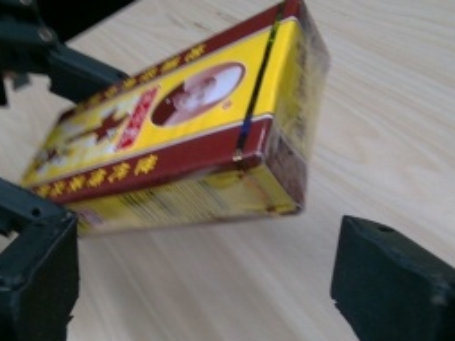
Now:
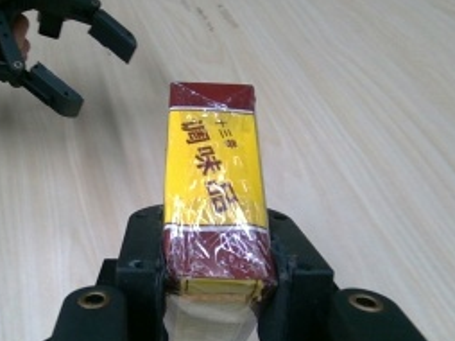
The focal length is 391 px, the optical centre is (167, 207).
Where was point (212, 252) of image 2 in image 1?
moved
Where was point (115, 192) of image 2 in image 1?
[181, 265]
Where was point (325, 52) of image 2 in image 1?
[375, 18]
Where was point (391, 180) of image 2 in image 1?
out of view
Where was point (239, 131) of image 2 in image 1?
moved
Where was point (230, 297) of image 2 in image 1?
moved
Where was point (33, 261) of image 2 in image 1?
out of view
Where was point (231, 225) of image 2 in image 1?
moved
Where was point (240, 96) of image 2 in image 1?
moved
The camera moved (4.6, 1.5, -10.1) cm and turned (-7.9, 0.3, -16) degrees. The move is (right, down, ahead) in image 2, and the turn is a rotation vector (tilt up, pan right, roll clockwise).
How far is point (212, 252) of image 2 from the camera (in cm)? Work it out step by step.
Same point in image 1: it moved, so can't triangulate
Depth ≈ 7.8 cm
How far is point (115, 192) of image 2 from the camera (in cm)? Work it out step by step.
Same point in image 1: (181, 265)
Lens distortion: small
Corrected for the turn = (181, 265) rotated by (7.9, -0.3, 16) degrees = (170, 213)
Disparity in x = 170 - 115 = 55 px
Pixels from centre = 170 - 167 = 3 px
Depth = (focal length · move right - pixels from centre · move ahead) / disparity = (391 · 4.6 - 3 · (-10.1)) / 55 = (1798.6 - (-30.3)) / 55 = 1828.9 / 55 = 33.3 cm
